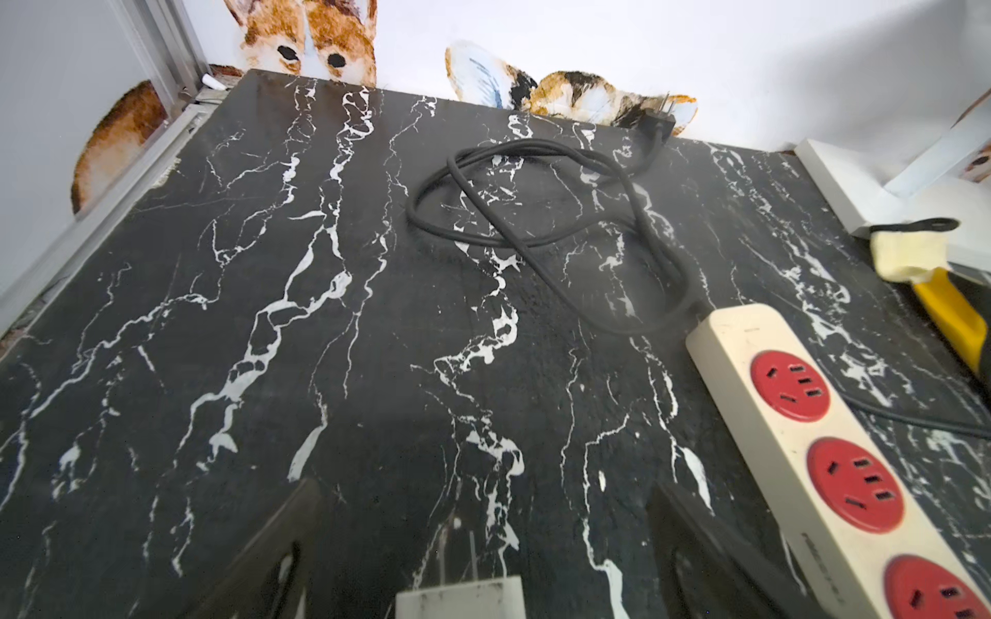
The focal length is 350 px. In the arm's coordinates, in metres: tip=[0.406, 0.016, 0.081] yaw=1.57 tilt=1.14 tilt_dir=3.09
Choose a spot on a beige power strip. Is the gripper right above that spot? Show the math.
Beige power strip: pixel (875, 557)
Spot straight below the gripper: (466, 534)
Error right in the picture ≈ 0.167 m
Error up in the picture ≈ -0.009 m
Picture right, in the arm's axes = (cos(yaw), sin(yaw)) = (cos(1.57), sin(1.57)) = (0.001, 1.000)
Picture up, in the arm's axes = (-sin(yaw), cos(yaw)) = (-1.000, 0.001)
Move = error right · picture right + error up · picture up = 0.167 · (0.001, 1.000) + (-0.009) · (-1.000, 0.001) = (0.009, 0.167) m
Goal = tip + move = (0.406, 0.016) + (0.009, 0.167) = (0.415, 0.183) m
Length of the move = √(0.009² + 0.167²) = 0.167 m
Lined up (within 0.02 m)? 0.167 ≥ 0.02, so no
